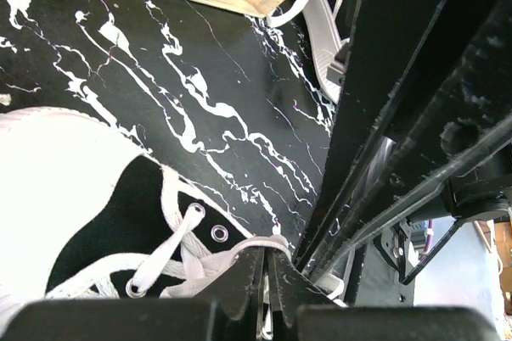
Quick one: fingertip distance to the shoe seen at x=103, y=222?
7.0 cm

